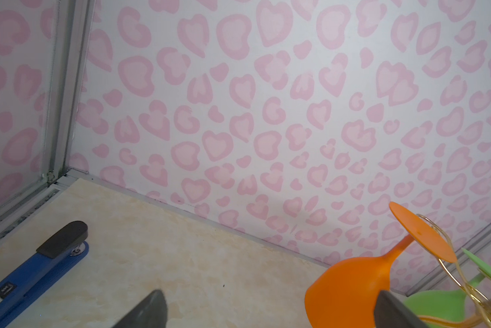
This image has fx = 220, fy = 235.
### I need the distance between the fingertips and the blue stapler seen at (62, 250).
37.6 cm.

